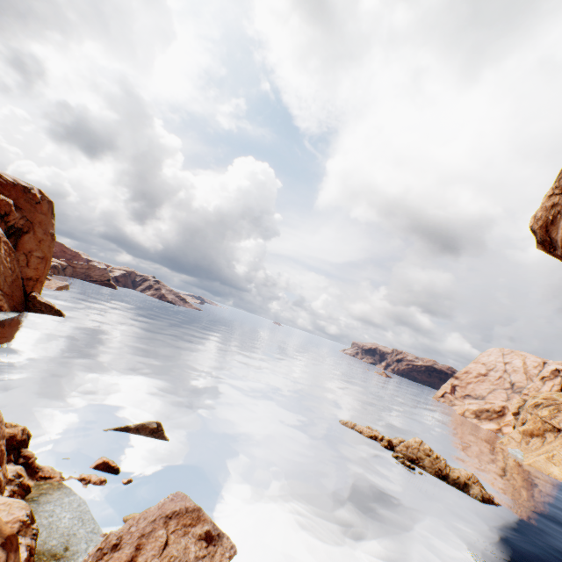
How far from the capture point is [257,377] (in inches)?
1935

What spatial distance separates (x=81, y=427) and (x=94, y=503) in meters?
7.15

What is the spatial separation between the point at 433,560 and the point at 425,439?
3187 centimetres

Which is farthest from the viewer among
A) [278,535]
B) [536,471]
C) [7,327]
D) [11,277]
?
[536,471]

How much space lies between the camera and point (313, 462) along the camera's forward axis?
24875mm

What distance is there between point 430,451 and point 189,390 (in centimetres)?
2846

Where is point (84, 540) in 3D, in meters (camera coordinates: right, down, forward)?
(-7.91, 10.46, 11.33)

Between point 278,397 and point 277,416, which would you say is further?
point 278,397

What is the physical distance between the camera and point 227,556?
11.1 m

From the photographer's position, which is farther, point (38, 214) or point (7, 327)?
point (38, 214)

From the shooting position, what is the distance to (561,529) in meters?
28.0

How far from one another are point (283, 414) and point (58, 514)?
25379 millimetres

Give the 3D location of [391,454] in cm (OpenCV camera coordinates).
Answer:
(1299, 2044, 3312)

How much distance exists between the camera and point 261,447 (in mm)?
24375

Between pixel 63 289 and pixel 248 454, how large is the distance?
245 ft

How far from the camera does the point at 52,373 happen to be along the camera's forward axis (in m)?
25.1

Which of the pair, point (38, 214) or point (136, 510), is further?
point (38, 214)

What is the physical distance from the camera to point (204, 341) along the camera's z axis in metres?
67.2

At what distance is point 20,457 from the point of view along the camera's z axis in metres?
13.4

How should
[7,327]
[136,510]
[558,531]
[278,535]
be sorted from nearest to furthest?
[136,510] < [278,535] < [558,531] < [7,327]

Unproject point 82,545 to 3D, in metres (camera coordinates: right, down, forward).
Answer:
(-7.81, 10.40, 11.04)

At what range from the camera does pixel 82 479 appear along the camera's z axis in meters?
14.4

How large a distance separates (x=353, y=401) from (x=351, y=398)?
9.22ft
